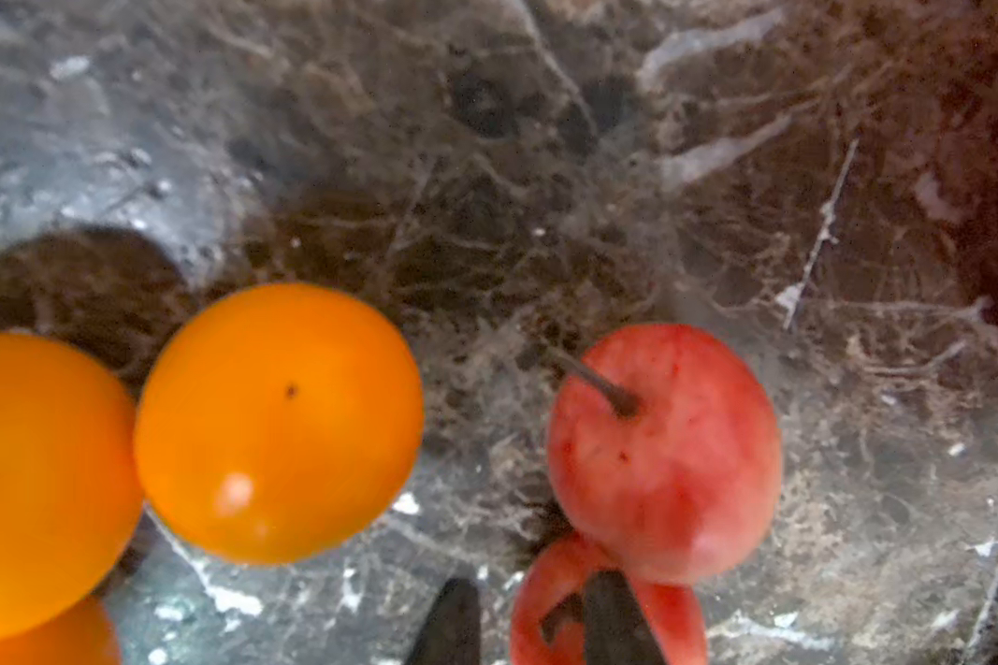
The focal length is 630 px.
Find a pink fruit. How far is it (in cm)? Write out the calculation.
Location: (668, 476)
Opposite edges: (582, 380), (764, 532)
Span in pixels = sqrt((764 - 582)^2 + (532 - 380)^2) = 237 px
Actual span: about 3.3 cm
Distance from the camera = focal length * actual span / span in pixels = 630 * 3.3 / 237 = 8.8 cm
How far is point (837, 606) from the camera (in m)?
0.17
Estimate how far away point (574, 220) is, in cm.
9.9
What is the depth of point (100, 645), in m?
0.09
